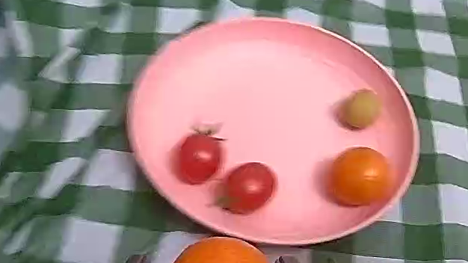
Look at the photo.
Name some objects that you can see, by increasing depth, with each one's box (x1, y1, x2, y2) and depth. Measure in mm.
red cherry tomato: [221, 162, 277, 214]; 344 mm
red cherry tomato: [176, 131, 223, 185]; 358 mm
green olive: [339, 89, 381, 130]; 394 mm
pink plate: [127, 18, 419, 245]; 424 mm

